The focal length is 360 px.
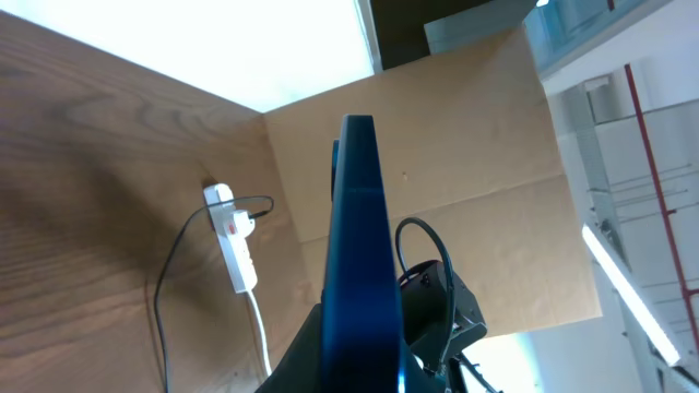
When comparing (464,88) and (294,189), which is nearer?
(464,88)

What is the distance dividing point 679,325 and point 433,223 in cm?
297.6

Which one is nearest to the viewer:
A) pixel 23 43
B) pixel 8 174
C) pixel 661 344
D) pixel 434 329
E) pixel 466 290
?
pixel 434 329

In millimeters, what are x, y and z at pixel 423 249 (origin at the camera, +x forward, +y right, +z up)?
(1001, 199, -148)

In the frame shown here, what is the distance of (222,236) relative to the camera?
648 mm

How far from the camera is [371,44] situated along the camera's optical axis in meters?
0.76

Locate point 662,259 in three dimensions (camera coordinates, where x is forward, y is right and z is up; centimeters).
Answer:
(271.1, 239.3, -48.2)

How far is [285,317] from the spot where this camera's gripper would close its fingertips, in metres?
0.81

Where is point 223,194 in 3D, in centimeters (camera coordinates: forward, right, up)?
(65.7, -23.9, 0.4)

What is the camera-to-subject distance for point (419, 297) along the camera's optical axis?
27.3 cm

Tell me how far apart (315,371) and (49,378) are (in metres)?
0.40

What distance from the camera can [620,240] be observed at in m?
2.80

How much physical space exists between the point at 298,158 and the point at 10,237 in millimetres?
774

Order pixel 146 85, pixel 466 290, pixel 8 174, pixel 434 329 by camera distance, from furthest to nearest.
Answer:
pixel 146 85
pixel 8 174
pixel 466 290
pixel 434 329

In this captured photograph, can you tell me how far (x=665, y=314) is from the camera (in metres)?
2.73

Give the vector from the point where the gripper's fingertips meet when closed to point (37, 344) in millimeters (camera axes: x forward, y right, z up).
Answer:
(222, -283, -100)

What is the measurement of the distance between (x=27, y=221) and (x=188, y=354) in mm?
267

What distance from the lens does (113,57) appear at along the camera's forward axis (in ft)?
1.67

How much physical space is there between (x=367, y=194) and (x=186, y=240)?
552 mm

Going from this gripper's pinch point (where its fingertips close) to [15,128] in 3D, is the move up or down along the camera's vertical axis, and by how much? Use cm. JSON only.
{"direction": "up", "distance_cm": 10.2}

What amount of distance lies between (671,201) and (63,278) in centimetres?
350.0

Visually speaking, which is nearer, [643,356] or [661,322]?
[661,322]

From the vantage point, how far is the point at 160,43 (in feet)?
1.71

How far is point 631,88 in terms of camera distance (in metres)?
2.60

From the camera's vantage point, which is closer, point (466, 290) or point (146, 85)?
point (466, 290)

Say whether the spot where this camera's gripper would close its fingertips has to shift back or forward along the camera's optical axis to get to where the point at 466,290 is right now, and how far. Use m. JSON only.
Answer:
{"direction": "forward", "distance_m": 0.202}

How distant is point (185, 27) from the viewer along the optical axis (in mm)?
499
